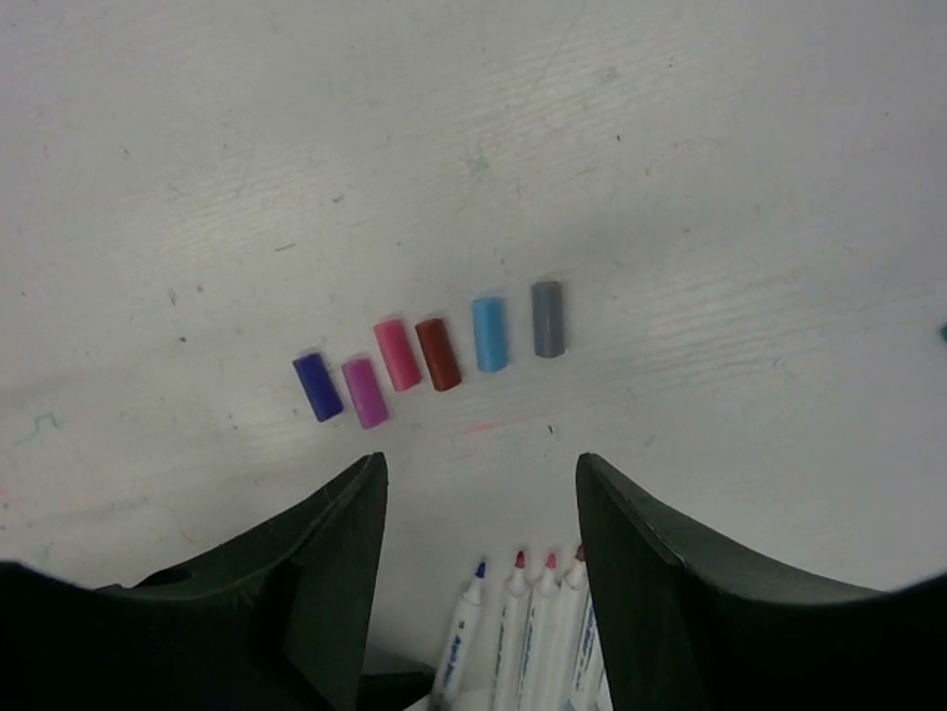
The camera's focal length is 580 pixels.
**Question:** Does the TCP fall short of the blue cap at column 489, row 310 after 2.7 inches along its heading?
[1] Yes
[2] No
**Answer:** 1

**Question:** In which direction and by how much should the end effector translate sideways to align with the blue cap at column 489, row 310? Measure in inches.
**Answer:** Right: 0.1 inches

